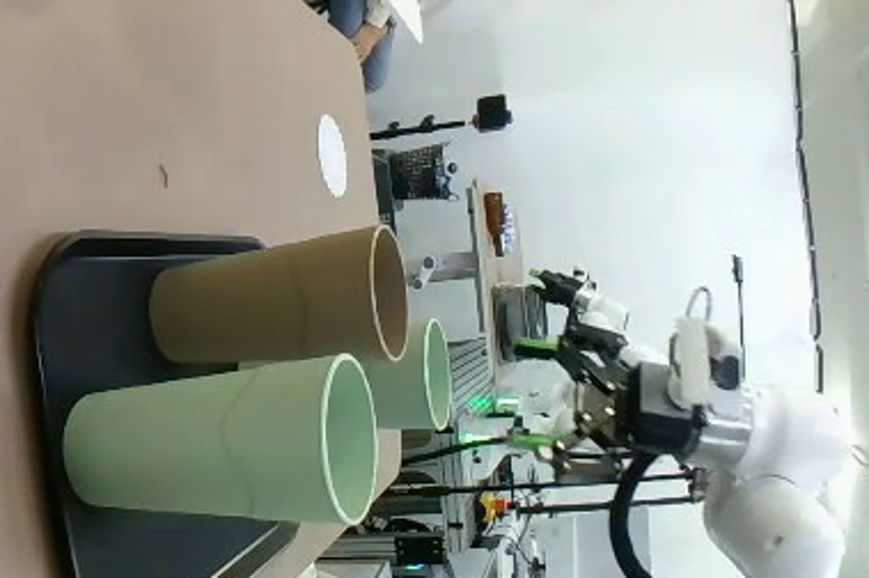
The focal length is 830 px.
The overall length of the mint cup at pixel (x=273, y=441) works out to 17.3 cm.
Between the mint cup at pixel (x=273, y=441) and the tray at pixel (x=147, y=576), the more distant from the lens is the tray.
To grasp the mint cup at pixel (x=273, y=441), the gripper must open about 7.1 cm.
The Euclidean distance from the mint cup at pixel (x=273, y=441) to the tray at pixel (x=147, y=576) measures 19.7 cm.
